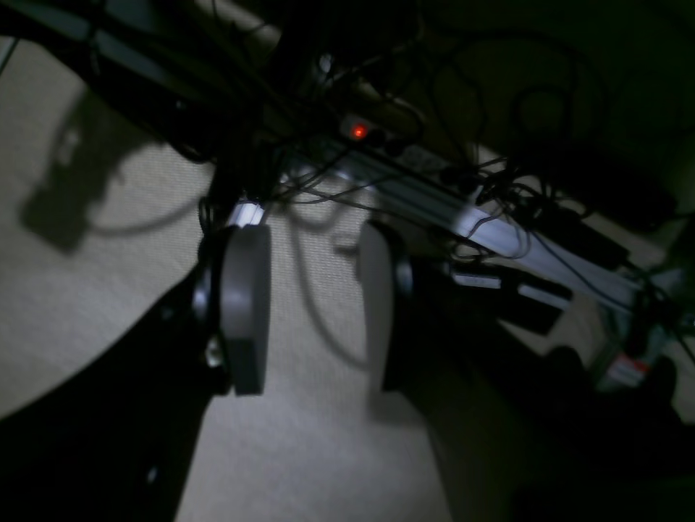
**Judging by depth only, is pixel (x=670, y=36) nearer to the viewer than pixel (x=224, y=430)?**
yes

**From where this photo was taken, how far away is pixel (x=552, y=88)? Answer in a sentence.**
Seen from the camera, pixel (x=552, y=88) lies at a depth of 33 cm.

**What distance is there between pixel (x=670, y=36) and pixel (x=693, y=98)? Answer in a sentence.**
In the real scene, pixel (x=670, y=36) and pixel (x=693, y=98) are separated by 5 cm, point to point.

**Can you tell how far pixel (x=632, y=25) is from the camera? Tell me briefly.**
In camera coordinates, pixel (x=632, y=25) has a depth of 32 cm.

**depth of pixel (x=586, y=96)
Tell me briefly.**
By my estimate, pixel (x=586, y=96) is 33 cm from the camera.

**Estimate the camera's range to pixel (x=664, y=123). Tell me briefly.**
By my estimate, pixel (x=664, y=123) is 33 cm from the camera.

